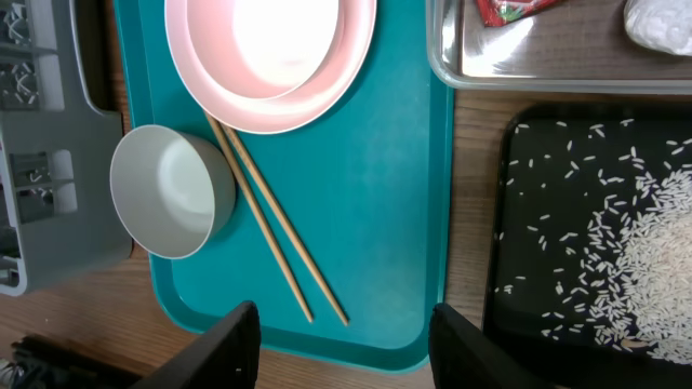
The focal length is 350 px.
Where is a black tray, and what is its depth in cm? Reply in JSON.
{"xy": [568, 361], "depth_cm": 26.4}
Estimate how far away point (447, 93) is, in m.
0.246
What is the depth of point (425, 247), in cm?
28.5
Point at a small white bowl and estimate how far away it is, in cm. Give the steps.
Position in the image: (171, 176)
Edge pixels: (110, 174), (229, 213)
Size in pixels = sqrt((229 - 110)^2 + (213 - 174)^2) = 125 px
Real size: about 11.8 cm
Depth = focal length * real size / size in pixels = 350 * 11.8 / 125 = 33.0 cm
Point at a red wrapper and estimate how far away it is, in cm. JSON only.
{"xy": [498, 16], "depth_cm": 23.3}
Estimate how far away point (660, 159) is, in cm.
22.2
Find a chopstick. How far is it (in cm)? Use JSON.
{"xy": [222, 139], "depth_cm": 32.3}
